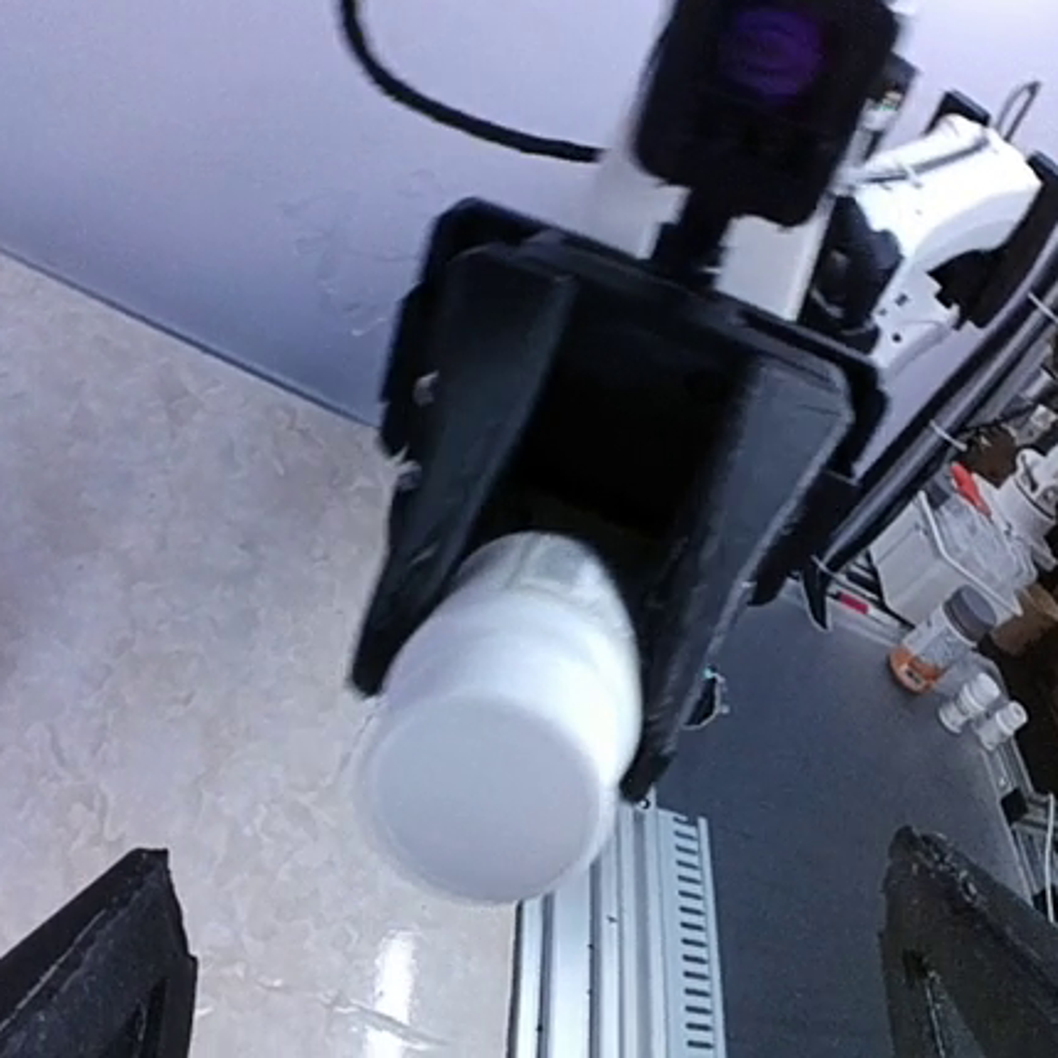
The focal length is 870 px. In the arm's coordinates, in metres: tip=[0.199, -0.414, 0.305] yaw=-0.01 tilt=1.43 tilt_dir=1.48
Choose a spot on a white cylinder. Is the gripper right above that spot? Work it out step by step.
White cylinder: pixel (506, 726)
Going straight down, the gripper lands at: (533, 899)
Offset right in the picture ≈ -0.014 m
Offset up in the picture ≈ 0.008 m
Picture right, in the arm's axes = (cos(yaw), sin(yaw)) = (cos(-0.01), sin(-0.01)) = (1.000, -0.010)
Picture up, in the arm's axes = (-sin(yaw), cos(yaw)) = (0.010, 1.000)
Move = offset right × picture right + offset up × picture up = -0.014 × (1.000, -0.010) + 0.008 × (0.010, 1.000) = (-0.014, 0.008) m
New position = tip + move = (0.199, -0.414) + (-0.014, 0.008) = (0.185, -0.406) m
Length of the move = √((-0.014)² + 0.008²) = 0.016 m
Lined up (within 0.02 m)? 0.016 < 0.02, so yes
